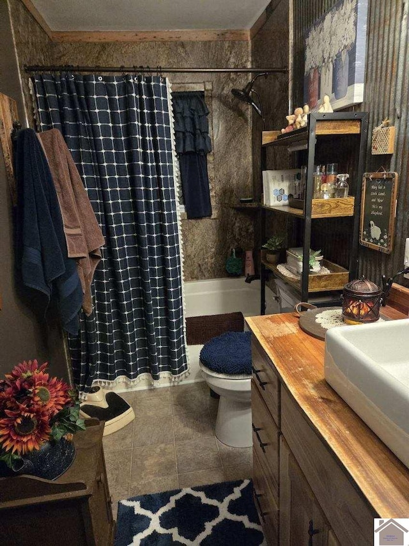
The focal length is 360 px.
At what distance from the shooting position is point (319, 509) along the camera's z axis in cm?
82

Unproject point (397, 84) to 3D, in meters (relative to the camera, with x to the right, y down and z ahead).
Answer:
(0.70, -0.68, 1.30)

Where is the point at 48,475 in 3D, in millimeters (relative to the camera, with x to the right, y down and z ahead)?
(-478, 621, 1100)

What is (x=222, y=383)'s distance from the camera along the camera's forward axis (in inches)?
71.0

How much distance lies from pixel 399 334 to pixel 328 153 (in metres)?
1.22

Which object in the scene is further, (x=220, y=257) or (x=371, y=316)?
(x=220, y=257)

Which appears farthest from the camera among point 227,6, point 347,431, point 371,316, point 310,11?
point 227,6

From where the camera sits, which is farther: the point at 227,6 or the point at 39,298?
the point at 227,6

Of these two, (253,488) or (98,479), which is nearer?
(98,479)

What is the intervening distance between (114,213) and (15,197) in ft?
1.89

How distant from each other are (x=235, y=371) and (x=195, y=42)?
2.76 metres

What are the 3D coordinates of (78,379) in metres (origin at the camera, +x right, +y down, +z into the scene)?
(-0.84, 0.71, 2.39)

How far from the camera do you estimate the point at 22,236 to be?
61.3 inches

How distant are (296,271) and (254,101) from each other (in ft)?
5.81

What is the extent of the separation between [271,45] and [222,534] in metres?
2.92

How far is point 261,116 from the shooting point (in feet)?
8.82

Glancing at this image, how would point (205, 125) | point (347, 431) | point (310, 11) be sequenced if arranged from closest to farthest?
1. point (347, 431)
2. point (310, 11)
3. point (205, 125)

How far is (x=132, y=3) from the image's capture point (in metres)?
2.43

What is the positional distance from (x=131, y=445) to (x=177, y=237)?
123 cm

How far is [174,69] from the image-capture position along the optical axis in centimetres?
215

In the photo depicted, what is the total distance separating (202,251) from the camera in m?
3.49

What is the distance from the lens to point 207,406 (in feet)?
7.50

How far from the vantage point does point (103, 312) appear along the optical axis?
227cm
